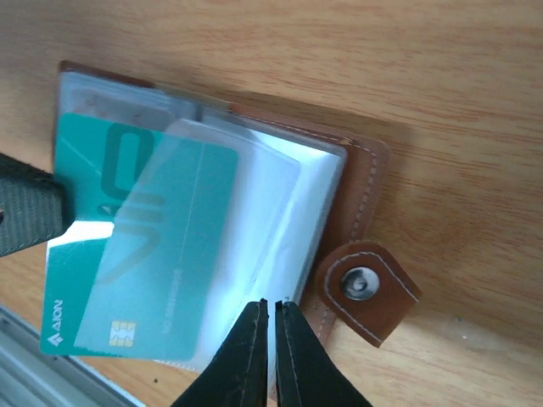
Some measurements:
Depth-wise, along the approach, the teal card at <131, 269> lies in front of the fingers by 1.8 centimeters.
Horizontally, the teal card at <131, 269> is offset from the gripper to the left.
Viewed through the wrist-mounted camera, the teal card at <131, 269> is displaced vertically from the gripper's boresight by 0.3 centimeters up.
